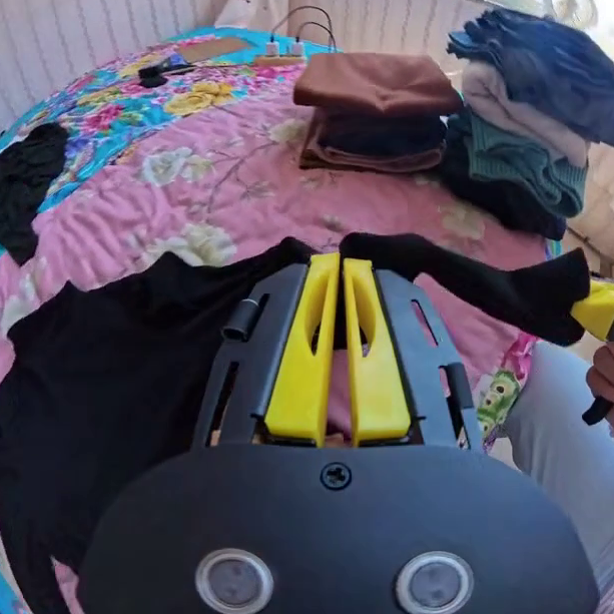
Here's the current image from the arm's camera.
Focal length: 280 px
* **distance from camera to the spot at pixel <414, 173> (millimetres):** 479
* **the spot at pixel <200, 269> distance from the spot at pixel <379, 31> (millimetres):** 1656
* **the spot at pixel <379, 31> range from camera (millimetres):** 1018
